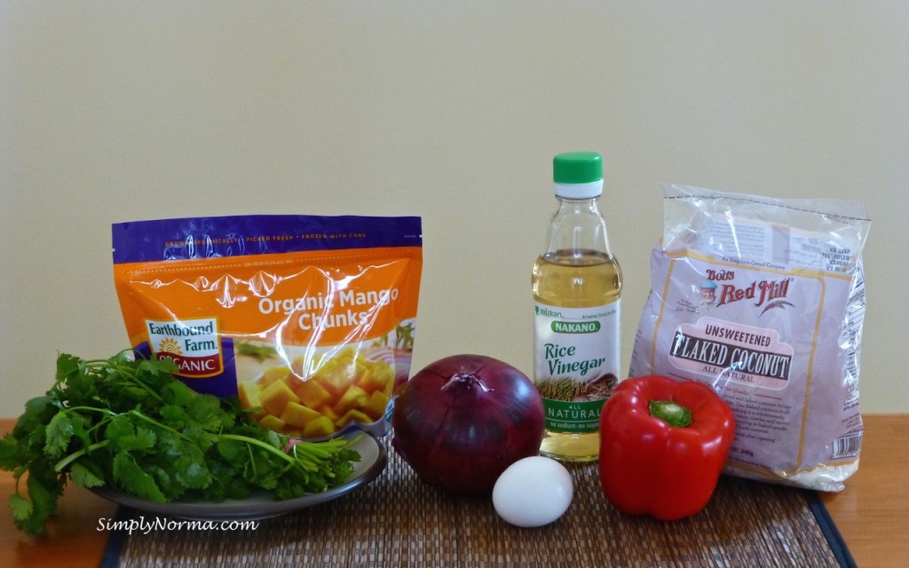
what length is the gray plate around 176 millimeters
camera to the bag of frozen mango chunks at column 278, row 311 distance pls The bag of frozen mango chunks at column 278, row 311 sits about 976 millimeters away.
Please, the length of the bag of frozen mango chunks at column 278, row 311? About 212 millimeters, I think.
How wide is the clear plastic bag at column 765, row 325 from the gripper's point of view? That'd be about 162 millimeters.
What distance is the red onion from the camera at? Depth: 882 millimeters.
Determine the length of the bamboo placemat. Somewhere around 451 millimeters.
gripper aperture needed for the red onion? I'd estimate 99 millimeters.
